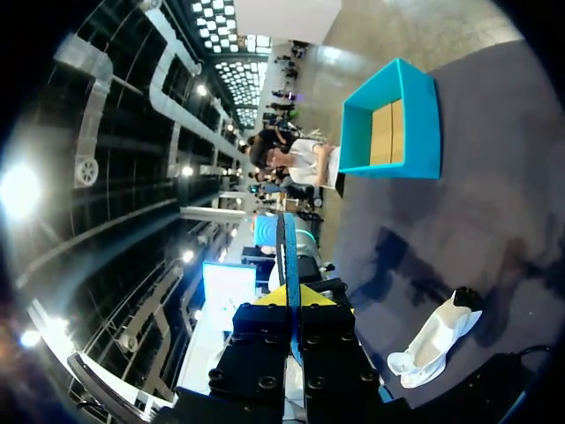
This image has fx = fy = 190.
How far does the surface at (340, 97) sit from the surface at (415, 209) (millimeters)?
3313 mm
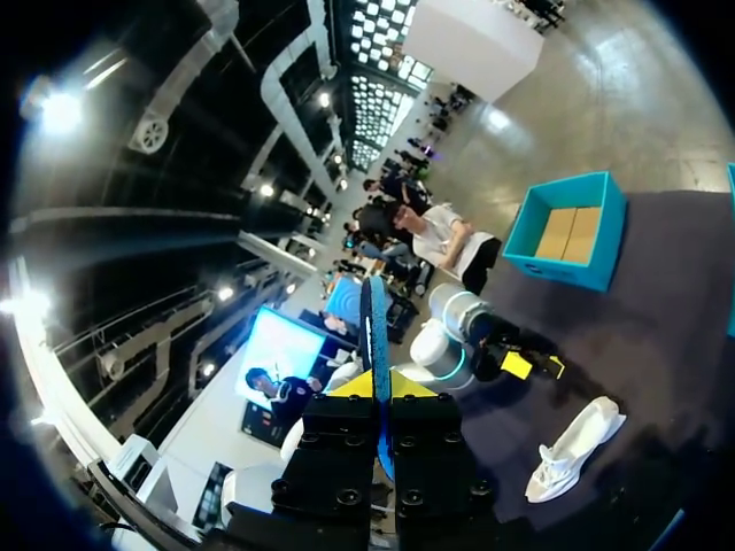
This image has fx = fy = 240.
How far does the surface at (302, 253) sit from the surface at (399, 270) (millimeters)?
4188 mm
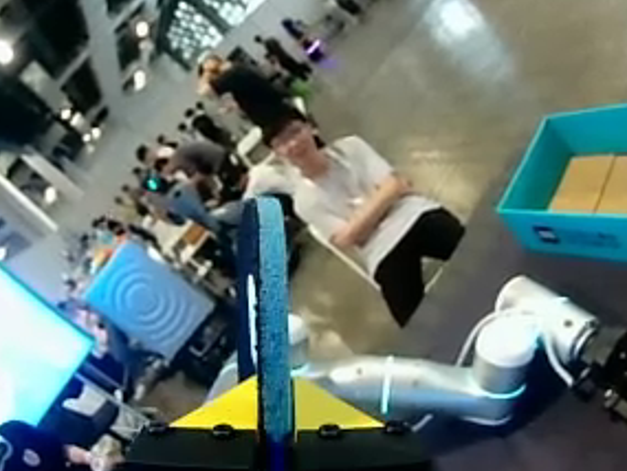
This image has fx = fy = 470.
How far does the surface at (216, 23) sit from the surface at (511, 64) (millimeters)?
5372 mm
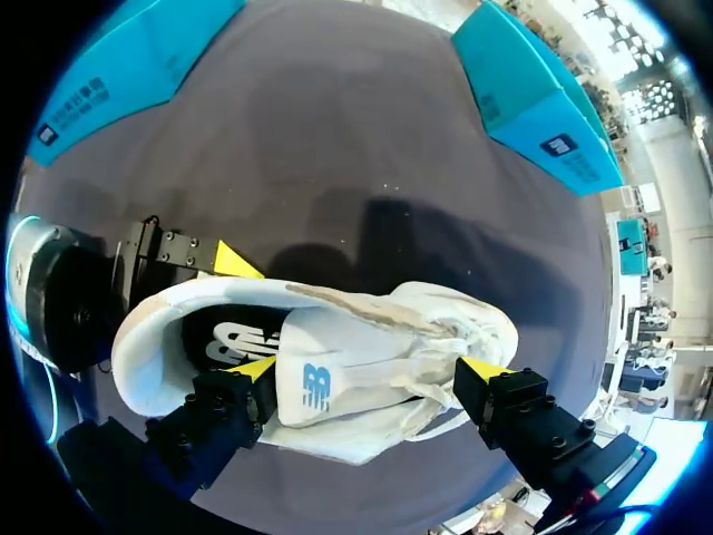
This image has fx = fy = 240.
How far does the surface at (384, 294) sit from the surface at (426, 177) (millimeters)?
125 mm
